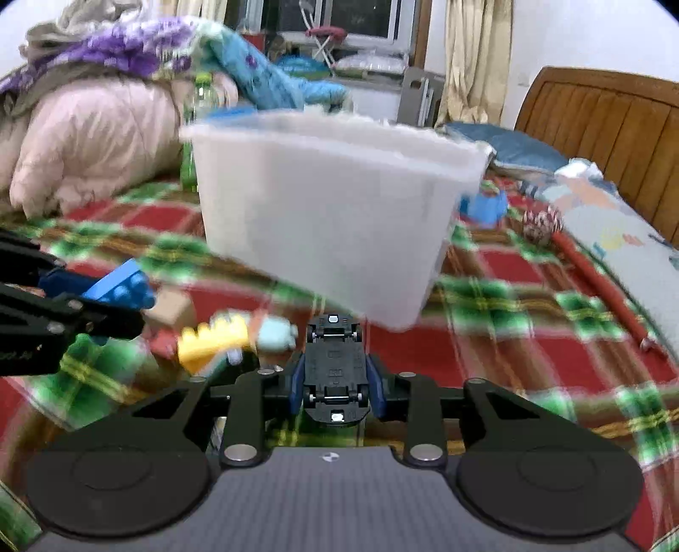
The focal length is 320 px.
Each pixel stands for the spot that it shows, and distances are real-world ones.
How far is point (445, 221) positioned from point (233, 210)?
0.600 ft

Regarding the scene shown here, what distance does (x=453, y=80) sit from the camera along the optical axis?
1531 millimetres

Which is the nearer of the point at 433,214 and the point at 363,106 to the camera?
the point at 433,214

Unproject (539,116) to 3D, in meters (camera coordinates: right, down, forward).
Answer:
(0.948, -0.782, 1.088)

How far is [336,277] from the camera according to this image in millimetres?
255

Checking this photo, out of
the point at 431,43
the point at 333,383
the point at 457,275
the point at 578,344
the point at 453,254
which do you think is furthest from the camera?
the point at 431,43

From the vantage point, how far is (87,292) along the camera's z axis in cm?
12.9

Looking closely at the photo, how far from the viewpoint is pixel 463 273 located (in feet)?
1.100

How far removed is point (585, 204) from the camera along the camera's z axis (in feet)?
1.632

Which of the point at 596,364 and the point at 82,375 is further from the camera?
the point at 596,364

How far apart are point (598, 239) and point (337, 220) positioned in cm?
52.1

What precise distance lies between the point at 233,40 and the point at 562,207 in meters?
0.757

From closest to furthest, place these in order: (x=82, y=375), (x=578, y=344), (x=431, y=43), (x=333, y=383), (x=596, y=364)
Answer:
1. (x=333, y=383)
2. (x=82, y=375)
3. (x=596, y=364)
4. (x=578, y=344)
5. (x=431, y=43)

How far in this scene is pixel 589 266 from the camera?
0.348m

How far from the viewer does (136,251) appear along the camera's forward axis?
30.4 centimetres

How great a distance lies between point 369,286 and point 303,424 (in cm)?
11.6

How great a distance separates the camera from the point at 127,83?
382 millimetres

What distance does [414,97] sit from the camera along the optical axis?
1784 mm

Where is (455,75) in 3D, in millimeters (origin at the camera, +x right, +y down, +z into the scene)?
(729, -1270, 1513)

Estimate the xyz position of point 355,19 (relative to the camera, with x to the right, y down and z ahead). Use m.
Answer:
(0.166, -2.202, 1.943)

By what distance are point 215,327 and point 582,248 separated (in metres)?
0.593

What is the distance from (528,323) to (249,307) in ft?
0.860

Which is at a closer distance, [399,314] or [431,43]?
[399,314]
